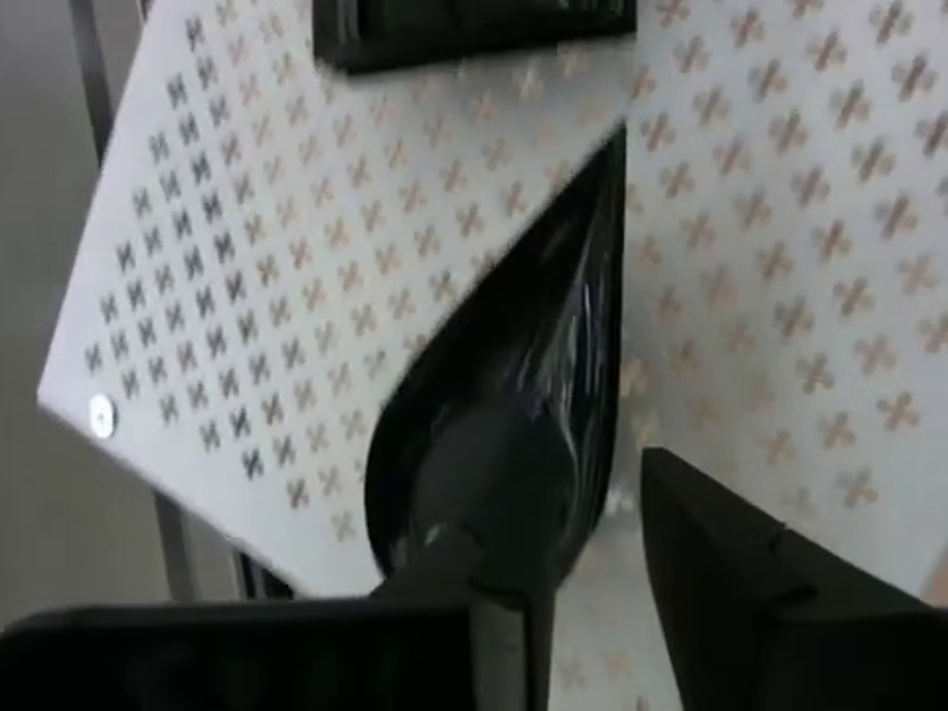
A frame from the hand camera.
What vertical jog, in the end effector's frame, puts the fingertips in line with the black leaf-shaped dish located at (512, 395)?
0.8 cm up in the tool frame.
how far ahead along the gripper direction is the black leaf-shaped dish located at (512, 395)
1.6 cm from the fingertips.
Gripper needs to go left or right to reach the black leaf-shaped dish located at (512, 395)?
Left, judging by the image.
